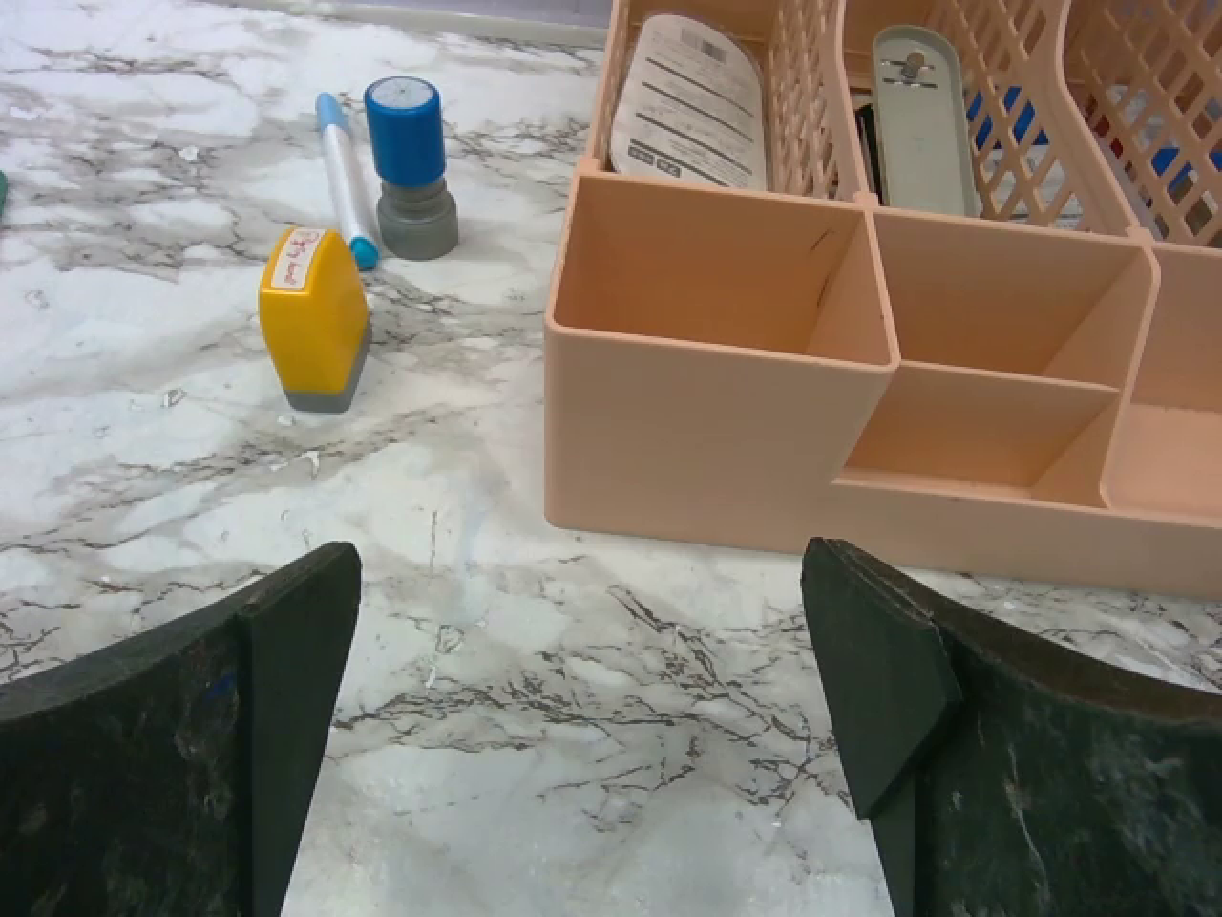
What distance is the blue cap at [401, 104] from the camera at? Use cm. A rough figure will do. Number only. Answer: 27
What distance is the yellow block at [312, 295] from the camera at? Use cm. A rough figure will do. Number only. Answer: 23
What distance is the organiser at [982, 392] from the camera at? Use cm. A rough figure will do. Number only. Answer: 22
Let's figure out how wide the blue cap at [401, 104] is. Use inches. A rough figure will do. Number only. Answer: 1
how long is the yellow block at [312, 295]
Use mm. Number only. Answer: 60
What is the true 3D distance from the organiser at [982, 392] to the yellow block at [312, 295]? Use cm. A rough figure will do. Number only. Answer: 20
